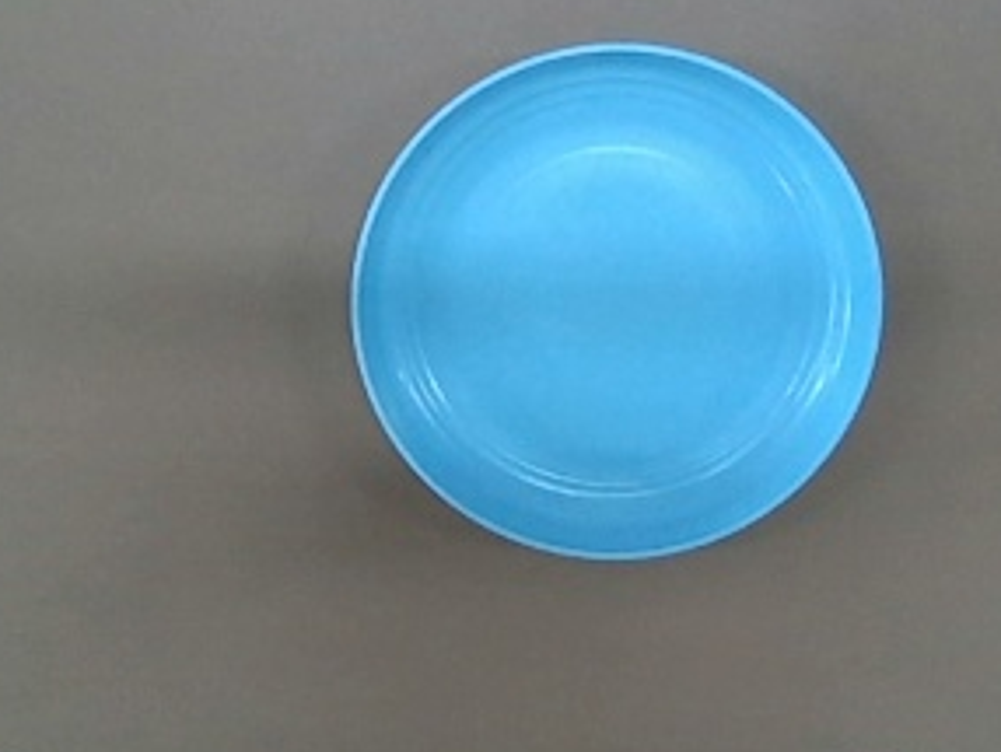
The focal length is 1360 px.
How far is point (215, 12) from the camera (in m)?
0.508
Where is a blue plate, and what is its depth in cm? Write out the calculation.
Location: (621, 257)
Opposite edges: (433, 484), (802, 116)
Apparent span = √((802 - 433)² + (484 - 116)²) = 521 px
True span ≈ 19.5 cm
Depth = focal length · true span / apparent span = 1360 · 19.5 / 521 = 50.9 cm
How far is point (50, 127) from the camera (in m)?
0.518
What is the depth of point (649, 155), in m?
0.510
